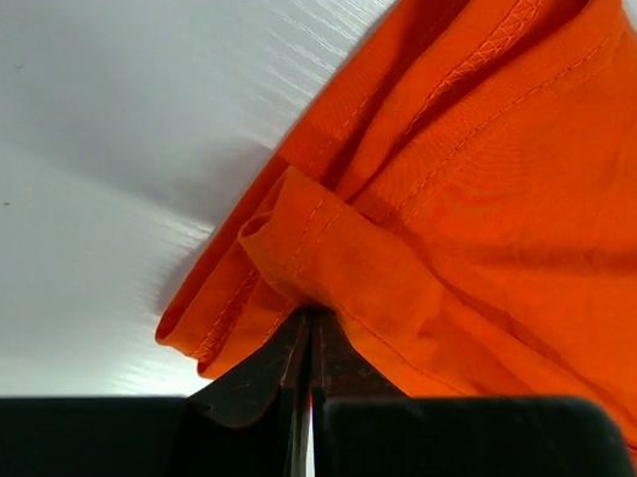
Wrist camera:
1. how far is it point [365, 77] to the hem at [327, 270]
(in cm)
5.5 cm.
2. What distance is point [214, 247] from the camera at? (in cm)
15.3 cm.
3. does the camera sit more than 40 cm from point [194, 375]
No.
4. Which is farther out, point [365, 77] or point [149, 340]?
Point [149, 340].
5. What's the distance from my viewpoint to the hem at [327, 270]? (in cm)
13.7 cm.
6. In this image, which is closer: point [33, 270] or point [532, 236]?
Point [33, 270].
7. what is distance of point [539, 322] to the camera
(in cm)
20.3 cm.
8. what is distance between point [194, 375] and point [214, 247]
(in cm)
6.0 cm.
